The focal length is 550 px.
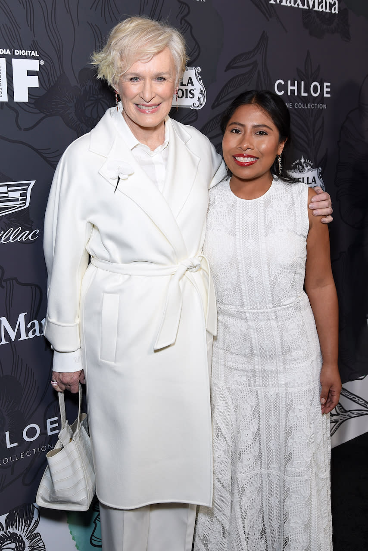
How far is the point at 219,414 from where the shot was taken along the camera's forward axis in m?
1.90

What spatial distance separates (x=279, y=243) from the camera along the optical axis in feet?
5.78

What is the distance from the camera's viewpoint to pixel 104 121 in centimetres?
171

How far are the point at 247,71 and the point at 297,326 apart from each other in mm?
1107

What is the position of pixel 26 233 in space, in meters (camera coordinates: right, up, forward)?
(-0.54, 0.14, 1.87)

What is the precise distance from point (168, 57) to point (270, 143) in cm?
41

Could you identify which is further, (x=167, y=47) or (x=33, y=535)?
(x=33, y=535)

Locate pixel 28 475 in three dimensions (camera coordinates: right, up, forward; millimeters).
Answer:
(-581, -746, 2049)

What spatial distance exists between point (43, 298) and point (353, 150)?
5.54 ft

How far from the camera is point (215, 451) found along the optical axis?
6.25 feet

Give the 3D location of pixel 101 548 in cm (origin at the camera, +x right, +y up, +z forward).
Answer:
(-32, -108, 216)

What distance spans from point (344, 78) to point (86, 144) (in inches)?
59.5

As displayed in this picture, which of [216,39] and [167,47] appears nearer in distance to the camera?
[167,47]

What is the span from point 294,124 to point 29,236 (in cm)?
131

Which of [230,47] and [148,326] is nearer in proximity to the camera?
[148,326]

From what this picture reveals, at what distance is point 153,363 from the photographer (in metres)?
1.71

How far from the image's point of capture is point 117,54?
161 cm

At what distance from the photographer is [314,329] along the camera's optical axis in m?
1.91

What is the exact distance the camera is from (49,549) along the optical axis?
2.18 meters

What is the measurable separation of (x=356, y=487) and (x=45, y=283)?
5.89 feet

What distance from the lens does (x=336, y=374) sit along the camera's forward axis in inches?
76.2
